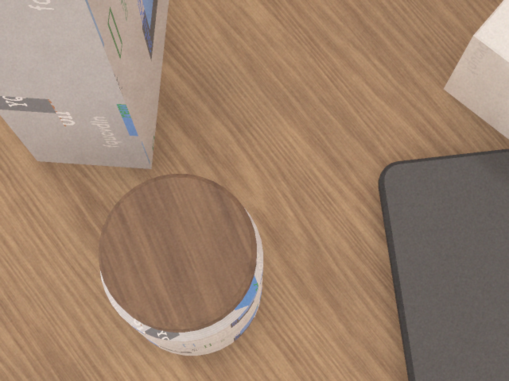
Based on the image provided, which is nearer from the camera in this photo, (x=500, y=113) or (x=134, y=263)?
(x=134, y=263)

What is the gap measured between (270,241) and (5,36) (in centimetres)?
17.5

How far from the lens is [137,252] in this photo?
0.331 meters

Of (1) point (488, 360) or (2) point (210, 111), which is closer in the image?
(1) point (488, 360)

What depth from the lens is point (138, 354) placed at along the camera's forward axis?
41.6 centimetres

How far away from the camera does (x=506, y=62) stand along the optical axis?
38.5 cm

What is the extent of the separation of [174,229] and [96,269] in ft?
0.343

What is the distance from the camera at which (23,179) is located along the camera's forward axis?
0.436 metres

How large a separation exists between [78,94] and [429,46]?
0.620 ft

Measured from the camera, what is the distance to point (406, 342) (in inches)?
16.14

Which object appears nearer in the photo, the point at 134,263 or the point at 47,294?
the point at 134,263

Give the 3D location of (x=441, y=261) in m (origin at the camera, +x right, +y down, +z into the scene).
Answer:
(0.084, 0.032, 0.418)

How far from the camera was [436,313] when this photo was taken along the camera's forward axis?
41.2cm

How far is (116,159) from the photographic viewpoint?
1.392ft

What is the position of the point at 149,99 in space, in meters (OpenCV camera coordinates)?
(-0.047, -0.040, 0.412)

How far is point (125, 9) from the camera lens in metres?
0.334

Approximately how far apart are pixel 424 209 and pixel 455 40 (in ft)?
0.294
